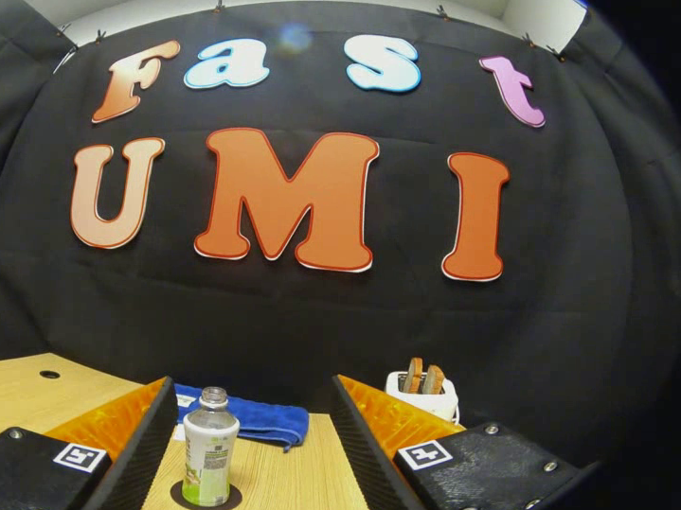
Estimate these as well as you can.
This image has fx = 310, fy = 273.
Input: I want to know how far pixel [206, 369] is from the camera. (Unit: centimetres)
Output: 56.9 cm
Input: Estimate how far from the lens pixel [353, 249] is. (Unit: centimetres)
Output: 59.3 cm
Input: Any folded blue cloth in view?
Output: yes
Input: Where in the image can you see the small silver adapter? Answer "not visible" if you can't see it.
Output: not visible
